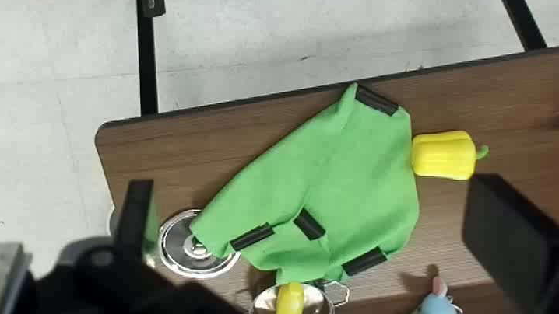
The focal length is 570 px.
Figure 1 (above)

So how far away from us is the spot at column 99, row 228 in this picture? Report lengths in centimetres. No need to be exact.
161 cm.

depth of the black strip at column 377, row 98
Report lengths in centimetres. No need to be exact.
63 cm.

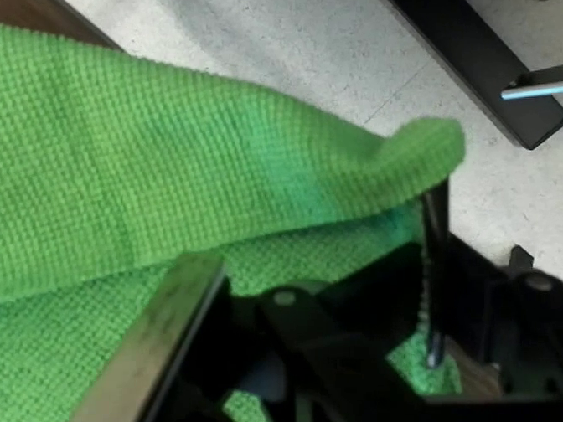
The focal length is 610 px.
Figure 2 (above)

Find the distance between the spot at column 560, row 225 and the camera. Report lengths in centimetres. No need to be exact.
96 cm.

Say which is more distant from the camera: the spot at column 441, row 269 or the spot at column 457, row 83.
The spot at column 457, row 83.

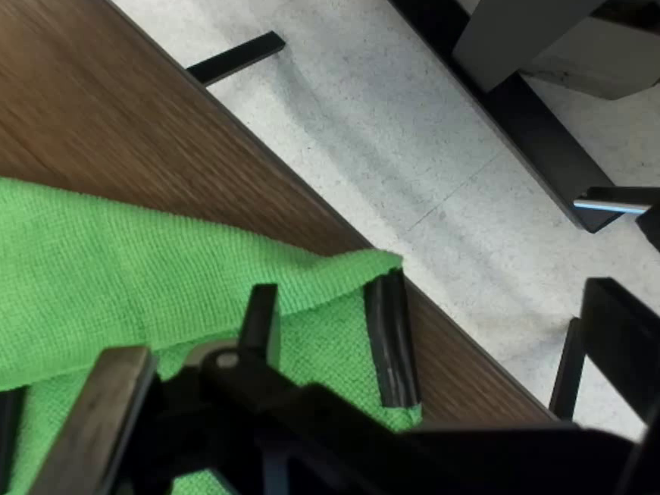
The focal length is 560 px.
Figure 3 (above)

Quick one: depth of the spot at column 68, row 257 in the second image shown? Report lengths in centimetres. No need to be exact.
17 cm.

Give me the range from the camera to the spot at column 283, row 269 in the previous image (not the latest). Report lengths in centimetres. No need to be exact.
17 cm.

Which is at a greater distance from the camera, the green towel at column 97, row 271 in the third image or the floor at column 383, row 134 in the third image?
The floor.

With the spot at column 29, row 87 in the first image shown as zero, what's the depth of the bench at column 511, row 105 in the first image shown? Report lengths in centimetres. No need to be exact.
-72 cm.

